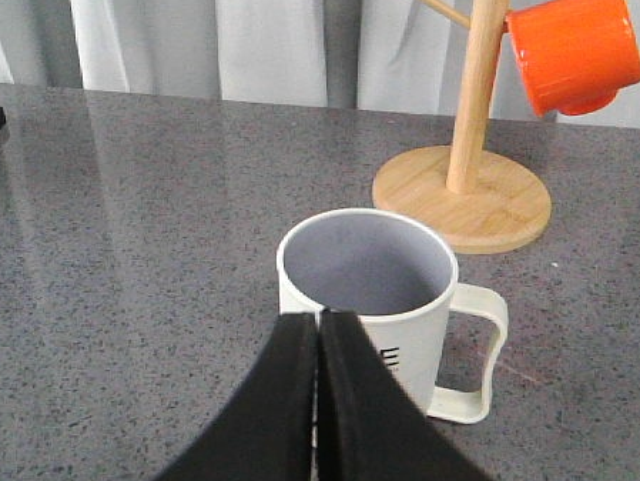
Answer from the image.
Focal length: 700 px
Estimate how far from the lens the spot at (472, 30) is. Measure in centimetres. That's 45.7 centimetres.
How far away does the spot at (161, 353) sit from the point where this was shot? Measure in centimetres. It's roughly 40.7 centimetres from the lens.
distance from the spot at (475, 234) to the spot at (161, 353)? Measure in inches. 8.8 inches
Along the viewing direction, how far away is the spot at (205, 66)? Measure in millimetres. It's roughly 676 millimetres from the lens.
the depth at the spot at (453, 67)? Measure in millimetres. Roughly 621 millimetres.
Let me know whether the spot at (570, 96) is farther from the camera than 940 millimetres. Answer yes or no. No.
